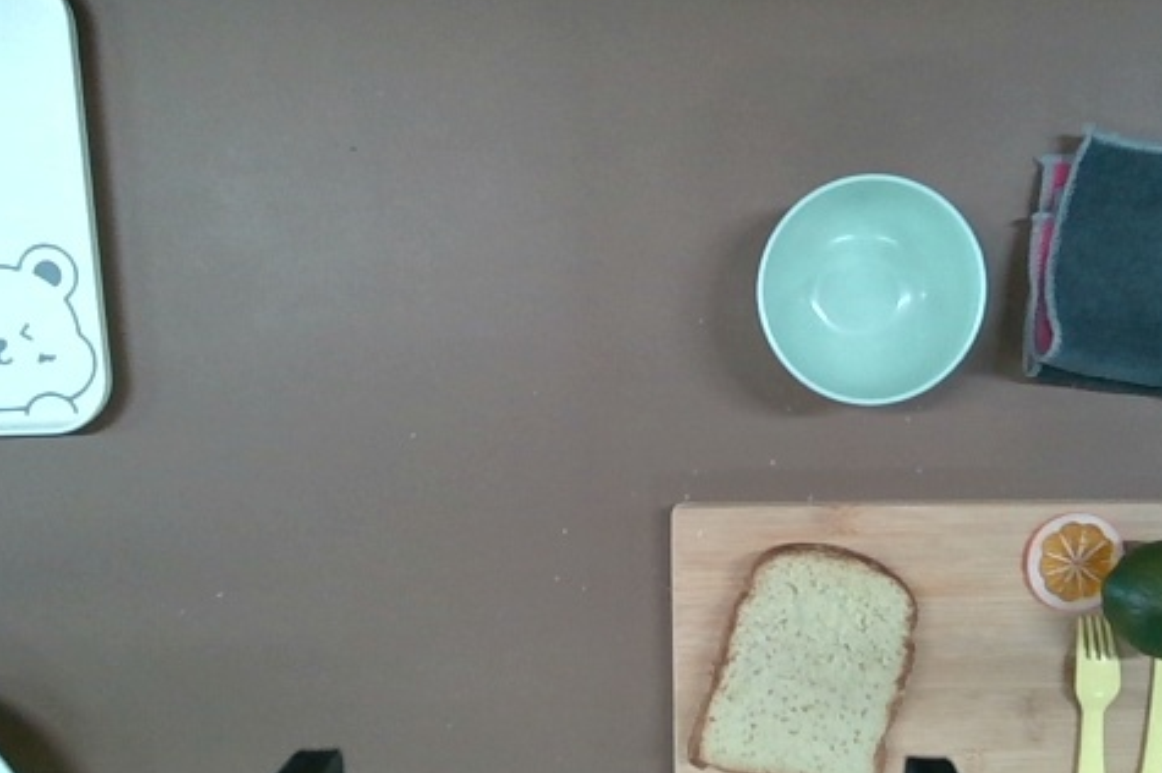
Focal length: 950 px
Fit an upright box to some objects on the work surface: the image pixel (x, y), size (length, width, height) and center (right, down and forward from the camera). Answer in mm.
1. mint green bowl: [872, 287], [119, 116, 49], [157, -52, 515] mm

